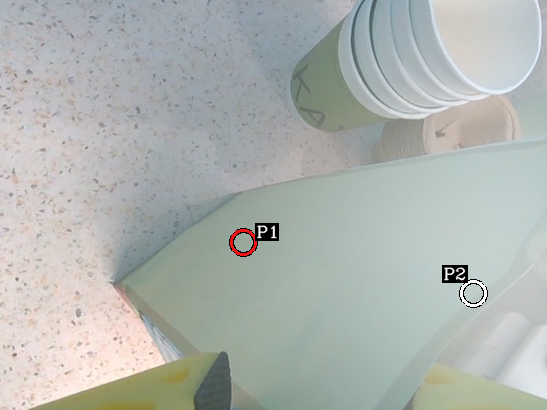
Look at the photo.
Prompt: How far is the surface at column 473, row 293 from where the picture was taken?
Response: 8.5 cm

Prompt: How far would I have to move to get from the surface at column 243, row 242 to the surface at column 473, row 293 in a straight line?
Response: 13.5 cm

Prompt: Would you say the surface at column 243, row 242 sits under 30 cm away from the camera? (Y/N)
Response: Y

